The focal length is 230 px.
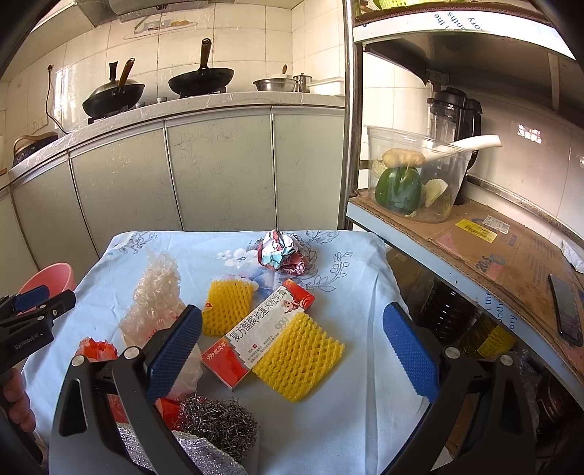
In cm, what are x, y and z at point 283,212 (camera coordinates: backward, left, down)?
(-97.9, 3.9, -12.6)

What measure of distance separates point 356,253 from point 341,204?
19.5 cm

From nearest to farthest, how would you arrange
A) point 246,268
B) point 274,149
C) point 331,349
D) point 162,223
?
point 331,349 < point 246,268 < point 162,223 < point 274,149

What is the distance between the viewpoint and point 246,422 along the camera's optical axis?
121 mm

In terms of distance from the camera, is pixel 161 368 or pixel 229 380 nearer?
pixel 161 368

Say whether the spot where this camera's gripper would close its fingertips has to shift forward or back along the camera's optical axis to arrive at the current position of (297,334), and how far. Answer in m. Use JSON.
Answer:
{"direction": "forward", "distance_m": 0.069}

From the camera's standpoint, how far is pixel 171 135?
620 mm

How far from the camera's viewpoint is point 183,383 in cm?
13.6

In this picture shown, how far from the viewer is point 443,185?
0.335 metres

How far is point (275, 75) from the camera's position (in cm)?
102.3

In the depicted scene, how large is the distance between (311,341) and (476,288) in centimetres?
25.5

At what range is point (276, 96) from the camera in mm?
709

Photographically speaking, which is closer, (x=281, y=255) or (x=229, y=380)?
(x=229, y=380)

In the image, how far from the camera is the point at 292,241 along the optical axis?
11.60 inches

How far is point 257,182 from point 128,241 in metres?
0.581

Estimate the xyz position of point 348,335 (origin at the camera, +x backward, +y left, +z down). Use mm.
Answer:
(-221, -60, 101)

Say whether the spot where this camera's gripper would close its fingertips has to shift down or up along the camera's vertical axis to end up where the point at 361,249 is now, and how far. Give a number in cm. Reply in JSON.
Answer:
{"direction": "up", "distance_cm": 2.4}

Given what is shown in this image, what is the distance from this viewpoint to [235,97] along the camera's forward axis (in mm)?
647

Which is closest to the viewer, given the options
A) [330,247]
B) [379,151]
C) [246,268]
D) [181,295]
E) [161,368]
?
[161,368]

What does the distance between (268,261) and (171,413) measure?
0.220m

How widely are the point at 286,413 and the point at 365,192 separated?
44.3 centimetres

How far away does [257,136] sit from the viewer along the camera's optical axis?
0.768 metres

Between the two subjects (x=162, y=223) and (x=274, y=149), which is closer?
(x=162, y=223)

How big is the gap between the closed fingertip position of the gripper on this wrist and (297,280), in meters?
0.175

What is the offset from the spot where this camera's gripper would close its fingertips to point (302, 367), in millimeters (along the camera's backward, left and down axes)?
(-46, -8, 75)

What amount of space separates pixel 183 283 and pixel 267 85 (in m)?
0.870

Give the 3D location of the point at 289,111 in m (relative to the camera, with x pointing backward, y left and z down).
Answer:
(-0.773, 0.012, -0.503)
